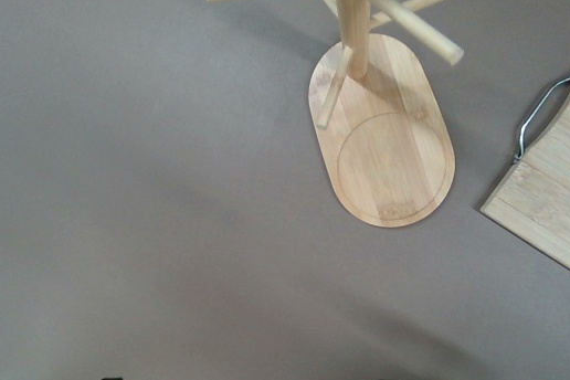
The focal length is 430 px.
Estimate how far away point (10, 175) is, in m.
0.59
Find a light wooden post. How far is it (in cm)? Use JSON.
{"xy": [354, 8], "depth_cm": 29.1}
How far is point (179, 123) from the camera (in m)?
0.54
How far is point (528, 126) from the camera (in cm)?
45.9
